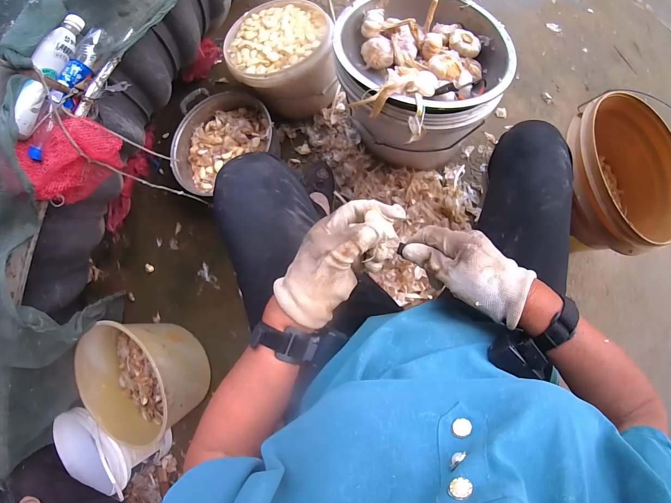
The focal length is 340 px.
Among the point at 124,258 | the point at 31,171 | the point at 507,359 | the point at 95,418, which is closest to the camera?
the point at 507,359

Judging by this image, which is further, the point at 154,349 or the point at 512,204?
the point at 154,349

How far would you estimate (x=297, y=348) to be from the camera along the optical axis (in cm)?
32.6

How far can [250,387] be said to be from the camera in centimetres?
30.5

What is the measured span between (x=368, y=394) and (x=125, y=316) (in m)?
0.964

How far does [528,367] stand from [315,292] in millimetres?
225

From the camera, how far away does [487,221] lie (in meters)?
0.410

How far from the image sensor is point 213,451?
27.8 cm

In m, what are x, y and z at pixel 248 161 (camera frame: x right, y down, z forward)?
(-0.108, -0.115, 0.404)

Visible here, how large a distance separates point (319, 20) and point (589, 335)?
79.2 centimetres

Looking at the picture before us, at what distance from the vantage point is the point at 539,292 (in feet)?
0.898

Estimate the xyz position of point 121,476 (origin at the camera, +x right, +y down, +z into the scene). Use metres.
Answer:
(-0.547, 0.577, 0.584)

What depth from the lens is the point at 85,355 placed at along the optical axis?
2.151 ft

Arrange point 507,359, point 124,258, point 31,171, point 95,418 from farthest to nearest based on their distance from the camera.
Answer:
point 124,258 > point 95,418 > point 31,171 > point 507,359

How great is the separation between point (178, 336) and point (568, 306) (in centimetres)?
83.6

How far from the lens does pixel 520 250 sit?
35.9 cm

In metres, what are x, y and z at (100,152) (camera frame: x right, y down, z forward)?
(-0.347, -0.155, 0.394)

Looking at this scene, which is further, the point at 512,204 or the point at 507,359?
the point at 512,204

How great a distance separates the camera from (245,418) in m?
0.296

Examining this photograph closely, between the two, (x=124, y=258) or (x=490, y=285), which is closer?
(x=490, y=285)

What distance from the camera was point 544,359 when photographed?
0.265 metres

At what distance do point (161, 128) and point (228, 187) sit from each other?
76.7cm

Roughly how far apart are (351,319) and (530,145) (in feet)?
1.044
